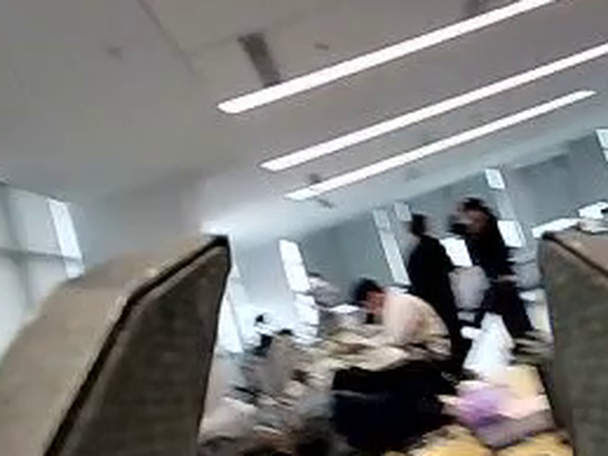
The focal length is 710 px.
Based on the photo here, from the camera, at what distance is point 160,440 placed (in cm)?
8.1

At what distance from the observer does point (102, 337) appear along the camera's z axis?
0.239ft

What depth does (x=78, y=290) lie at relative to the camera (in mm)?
81

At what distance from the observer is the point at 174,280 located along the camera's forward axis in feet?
0.276

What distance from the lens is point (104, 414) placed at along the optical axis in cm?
6.9

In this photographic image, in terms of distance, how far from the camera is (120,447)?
7.2cm

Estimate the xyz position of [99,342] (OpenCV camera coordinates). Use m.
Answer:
(-0.020, 0.011, 0.072)

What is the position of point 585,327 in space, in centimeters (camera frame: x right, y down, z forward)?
(3.3, 1.2, 8.1)

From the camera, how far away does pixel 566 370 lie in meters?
0.088

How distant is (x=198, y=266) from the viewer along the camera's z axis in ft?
0.299

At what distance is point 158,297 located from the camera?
8.0cm
